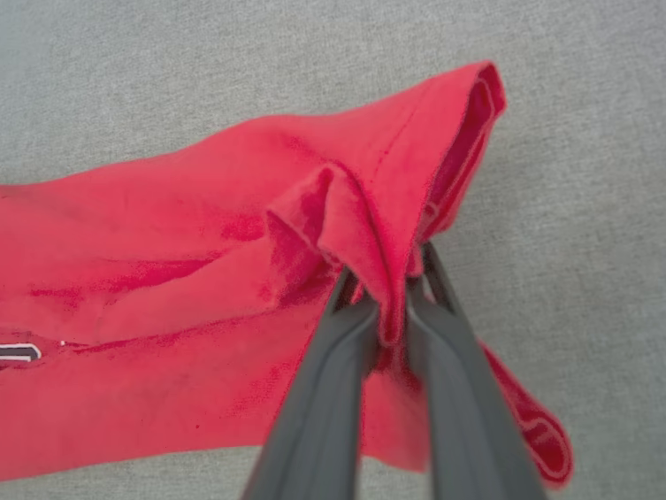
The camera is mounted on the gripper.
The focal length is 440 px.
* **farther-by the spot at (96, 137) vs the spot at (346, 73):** 48mm
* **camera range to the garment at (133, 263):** 221mm
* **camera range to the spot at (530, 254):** 171mm
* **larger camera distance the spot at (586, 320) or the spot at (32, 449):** the spot at (32, 449)
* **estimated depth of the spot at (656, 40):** 170mm
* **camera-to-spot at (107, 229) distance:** 226mm
